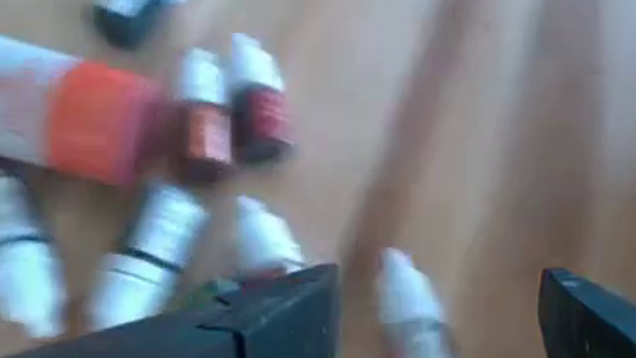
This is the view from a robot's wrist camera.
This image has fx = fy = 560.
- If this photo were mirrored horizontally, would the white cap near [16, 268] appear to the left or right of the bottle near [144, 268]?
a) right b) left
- a)
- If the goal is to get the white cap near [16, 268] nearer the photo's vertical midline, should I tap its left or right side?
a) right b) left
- b)
